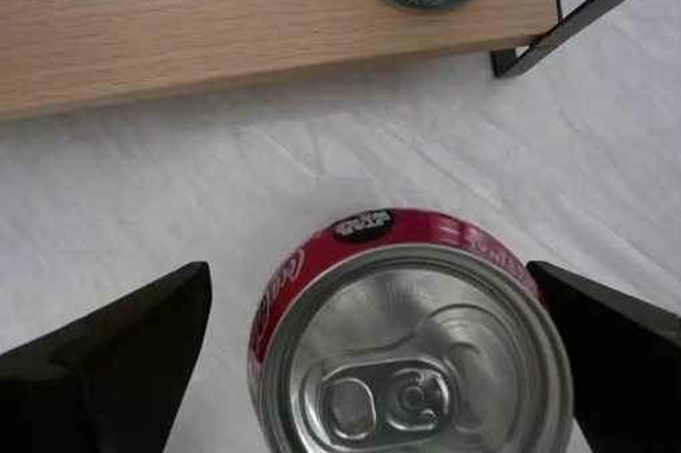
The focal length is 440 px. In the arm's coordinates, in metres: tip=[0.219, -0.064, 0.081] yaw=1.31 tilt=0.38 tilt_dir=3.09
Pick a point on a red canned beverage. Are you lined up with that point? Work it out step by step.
Red canned beverage: at (407, 357)
Where the gripper would land: (371, 285)
Error right in the image ≈ 0.006 m
Error up in the image ≈ -0.008 m
Image right, in the arm's axes = (cos(yaw), sin(yaw)) = (cos(1.31), sin(1.31)) = (0.258, 0.966)
Image up, in the arm's axes = (-sin(yaw), cos(yaw)) = (-0.966, 0.258)
Move = error right × image right + error up × image up = 0.006 × (0.258, 0.966) + (-0.008) × (-0.966, 0.258) = (0.009, 0.004) m
Target = tip + move = (0.219, -0.064) + (0.009, 0.004) = (0.228, -0.060) m
Distance to move = √(0.009² + 0.004²) = 0.010 m
Lined up (within 0.02 m)? 0.010 < 0.02, so yes
